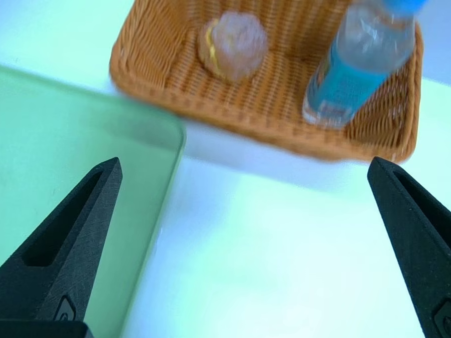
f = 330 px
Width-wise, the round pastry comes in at 7 cm.
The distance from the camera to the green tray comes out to 35 cm.
